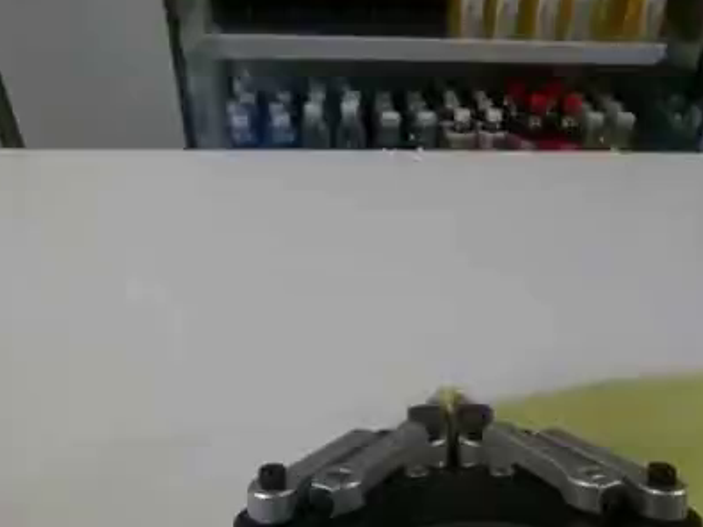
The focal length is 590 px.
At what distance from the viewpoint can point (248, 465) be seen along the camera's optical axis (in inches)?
8.38

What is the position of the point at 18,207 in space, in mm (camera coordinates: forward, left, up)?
(376, 200, 34)

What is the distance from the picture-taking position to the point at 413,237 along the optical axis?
0.346 meters

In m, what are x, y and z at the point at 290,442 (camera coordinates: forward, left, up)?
(0.221, 0.022, -0.067)

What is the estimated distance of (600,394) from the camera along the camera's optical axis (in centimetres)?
23.5

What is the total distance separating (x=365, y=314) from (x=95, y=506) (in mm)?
137

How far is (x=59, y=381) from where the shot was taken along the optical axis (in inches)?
9.87

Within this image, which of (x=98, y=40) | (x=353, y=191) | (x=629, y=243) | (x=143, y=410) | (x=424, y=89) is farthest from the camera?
(x=98, y=40)

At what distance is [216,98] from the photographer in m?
1.151

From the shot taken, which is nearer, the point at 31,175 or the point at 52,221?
the point at 52,221

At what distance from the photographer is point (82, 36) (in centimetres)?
162.5

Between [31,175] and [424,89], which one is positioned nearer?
[31,175]

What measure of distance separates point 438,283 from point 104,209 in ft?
0.694

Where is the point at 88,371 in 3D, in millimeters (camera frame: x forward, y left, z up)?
(256, 109, -45)

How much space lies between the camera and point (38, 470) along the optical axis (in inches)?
8.41

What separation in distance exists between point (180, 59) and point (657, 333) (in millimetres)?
931

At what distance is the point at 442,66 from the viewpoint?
1.321m

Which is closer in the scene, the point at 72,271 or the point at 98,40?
the point at 72,271

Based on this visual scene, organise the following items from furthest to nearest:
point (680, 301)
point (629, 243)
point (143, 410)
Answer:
point (629, 243), point (680, 301), point (143, 410)

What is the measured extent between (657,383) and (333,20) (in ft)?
3.292

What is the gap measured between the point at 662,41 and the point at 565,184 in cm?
93.3

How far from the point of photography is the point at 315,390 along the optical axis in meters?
0.243

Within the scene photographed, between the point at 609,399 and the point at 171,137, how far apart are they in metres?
1.721
